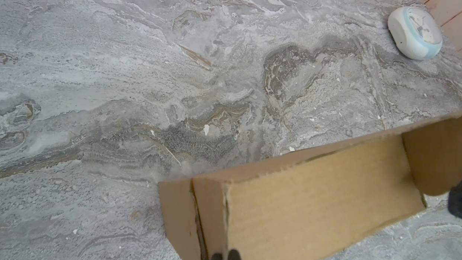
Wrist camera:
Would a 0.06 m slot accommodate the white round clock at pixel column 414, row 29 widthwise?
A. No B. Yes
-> A
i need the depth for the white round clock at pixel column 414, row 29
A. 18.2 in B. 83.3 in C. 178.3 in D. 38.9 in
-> A
